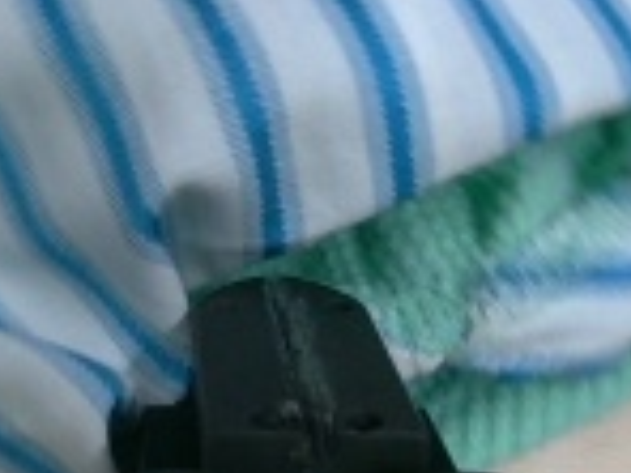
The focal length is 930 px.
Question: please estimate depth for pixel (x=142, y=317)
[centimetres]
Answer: around 8.9 cm

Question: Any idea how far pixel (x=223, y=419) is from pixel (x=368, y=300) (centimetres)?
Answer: around 2.7 cm

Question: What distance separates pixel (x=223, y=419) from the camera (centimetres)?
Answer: around 7.5 cm

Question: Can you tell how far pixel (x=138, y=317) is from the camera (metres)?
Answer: around 0.089 m

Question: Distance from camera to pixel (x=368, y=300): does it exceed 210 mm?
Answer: no

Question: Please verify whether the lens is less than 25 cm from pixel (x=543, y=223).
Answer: yes

